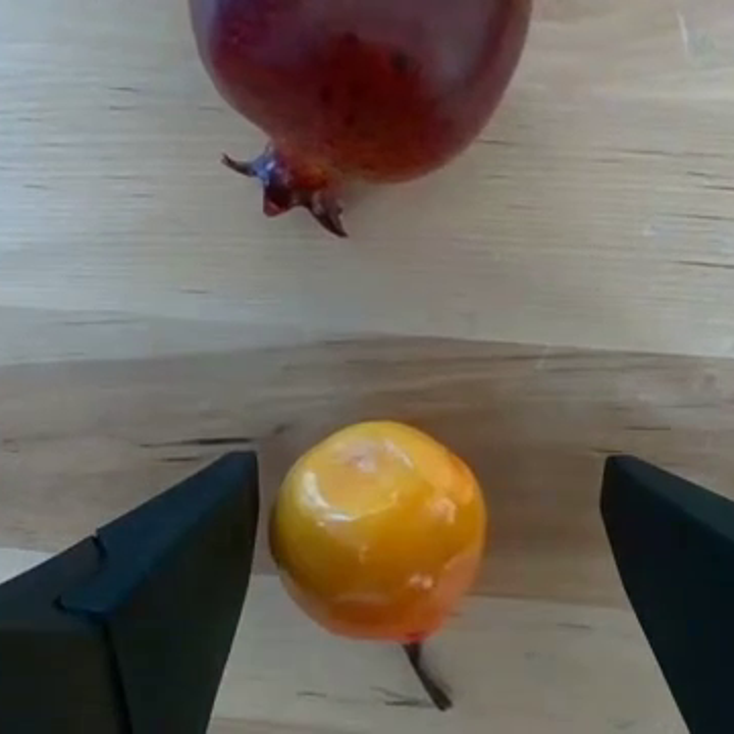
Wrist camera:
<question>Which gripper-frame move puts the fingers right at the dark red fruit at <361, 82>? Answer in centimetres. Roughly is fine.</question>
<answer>1 cm left; 6 cm up; 1 cm back</answer>
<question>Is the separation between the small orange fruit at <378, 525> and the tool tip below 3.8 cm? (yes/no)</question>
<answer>Yes</answer>
